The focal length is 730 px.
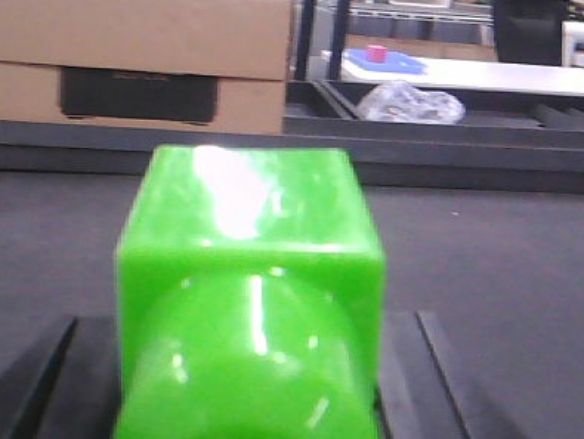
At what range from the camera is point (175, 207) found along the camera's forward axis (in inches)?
4.07

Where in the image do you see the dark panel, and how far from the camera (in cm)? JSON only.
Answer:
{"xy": [139, 96], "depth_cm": 106.9}

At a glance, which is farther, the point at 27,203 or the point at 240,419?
the point at 27,203

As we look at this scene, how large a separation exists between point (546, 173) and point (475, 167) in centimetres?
12.5

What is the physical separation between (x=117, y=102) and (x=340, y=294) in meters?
1.023

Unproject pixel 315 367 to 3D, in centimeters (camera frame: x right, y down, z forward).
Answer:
(0.3, 1.7, 8.5)

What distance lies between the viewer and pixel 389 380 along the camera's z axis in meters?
0.100

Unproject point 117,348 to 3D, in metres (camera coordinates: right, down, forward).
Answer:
(-0.024, 0.018, 0.103)

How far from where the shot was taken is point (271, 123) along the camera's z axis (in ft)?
3.701

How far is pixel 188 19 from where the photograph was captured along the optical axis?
1.046 meters

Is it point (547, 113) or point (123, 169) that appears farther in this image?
point (547, 113)

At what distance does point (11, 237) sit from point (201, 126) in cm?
35.4

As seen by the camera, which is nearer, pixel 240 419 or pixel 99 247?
pixel 240 419

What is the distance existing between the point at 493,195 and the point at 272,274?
1169 millimetres

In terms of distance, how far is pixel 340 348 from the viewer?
0.291ft

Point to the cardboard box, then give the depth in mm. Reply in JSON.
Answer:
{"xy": [135, 49], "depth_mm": 1042}

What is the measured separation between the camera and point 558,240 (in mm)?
1067

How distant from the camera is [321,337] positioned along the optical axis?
0.289 feet

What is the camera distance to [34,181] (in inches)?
40.77
